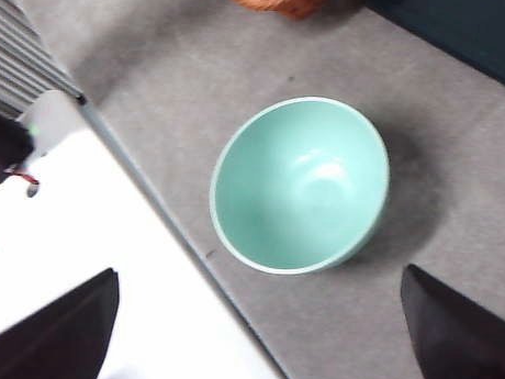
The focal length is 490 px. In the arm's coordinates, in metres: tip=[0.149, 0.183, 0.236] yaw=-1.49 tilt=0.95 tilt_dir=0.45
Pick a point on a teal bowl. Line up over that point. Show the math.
Teal bowl: at (299, 189)
Going straight down, the gripper lands at: (425, 367)
Offset right in the image ≈ -0.070 m
Offset up in the image ≈ 0.124 m
Image right, in the arm's axes = (cos(yaw), sin(yaw)) = (cos(-1.49), sin(-1.49)) = (0.081, -0.997)
Image up, in the arm's axes = (-sin(yaw), cos(yaw)) = (0.997, 0.081)
Move = offset right × image right + offset up × image up = -0.070 × (0.081, -0.997) + 0.124 × (0.997, 0.081) = (0.118, 0.080) m
New position = tip + move = (0.149, 0.183) + (0.118, 0.080) = (0.267, 0.263) m
Length of the move = √(0.118² + 0.080²) = 0.143 m
Lined up already (within 0.02 m)? 0.143 ≥ 0.02, so no
